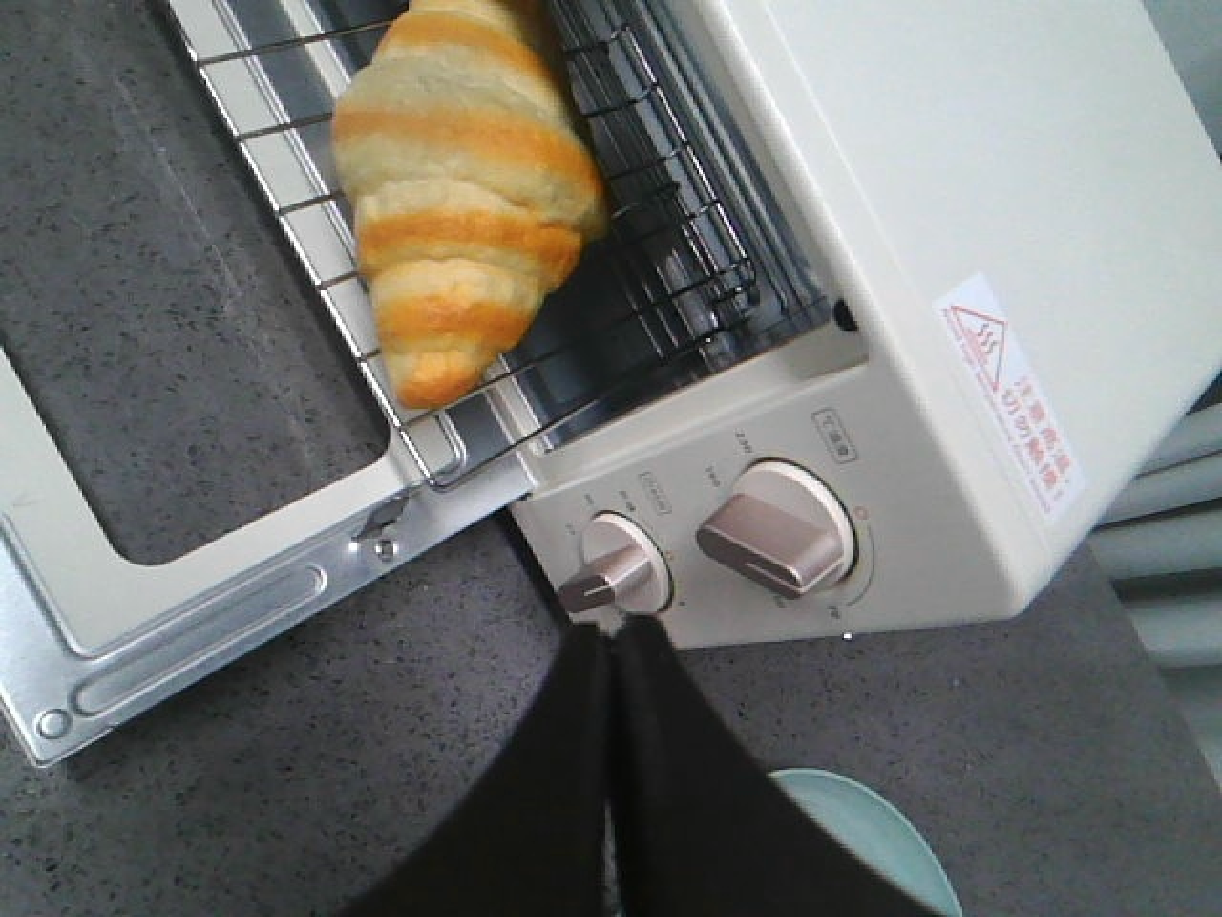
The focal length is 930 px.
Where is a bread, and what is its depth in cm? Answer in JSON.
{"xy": [468, 172], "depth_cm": 25.4}
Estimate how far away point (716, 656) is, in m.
0.408
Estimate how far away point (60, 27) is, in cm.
31.7
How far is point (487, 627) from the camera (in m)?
0.351
